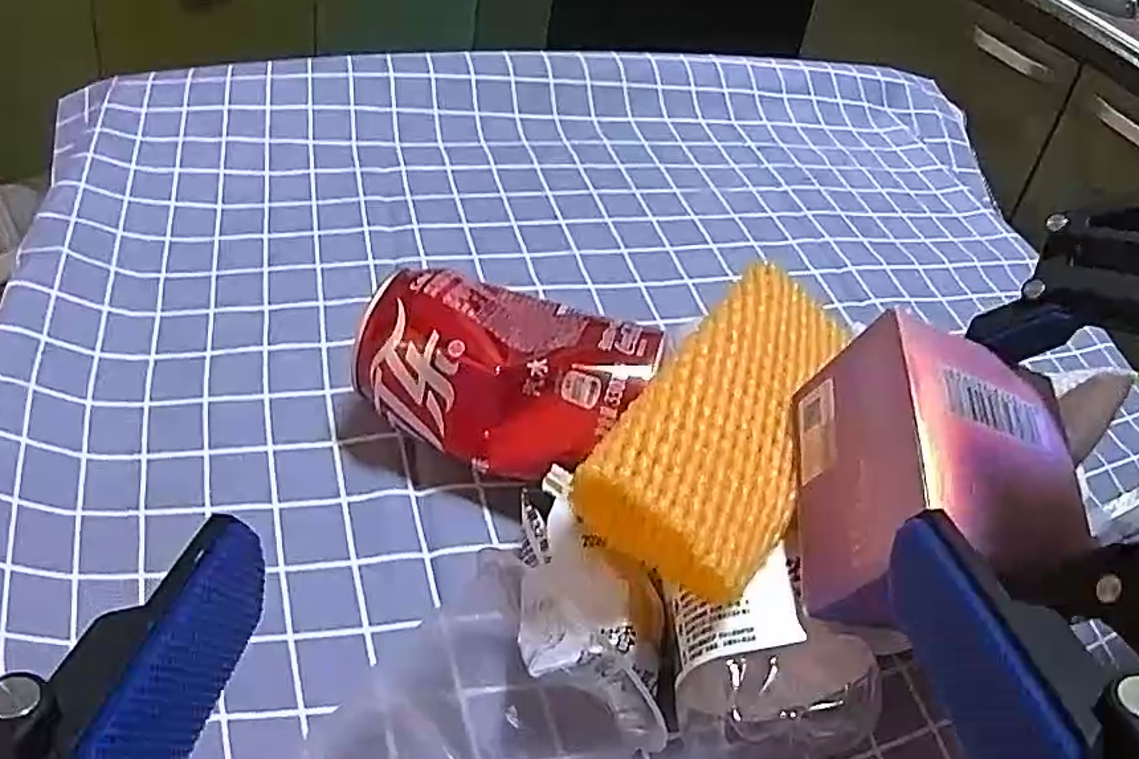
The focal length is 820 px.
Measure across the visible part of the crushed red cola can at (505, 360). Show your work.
Actual span ≈ 7.4 cm
Opposite edges: (475, 474), (524, 293)
Apparent span = sqrt((524 - 475)^2 + (474 - 293)^2) = 188 px
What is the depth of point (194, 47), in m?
1.440
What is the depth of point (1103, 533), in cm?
28.3
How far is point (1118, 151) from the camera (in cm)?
78.1
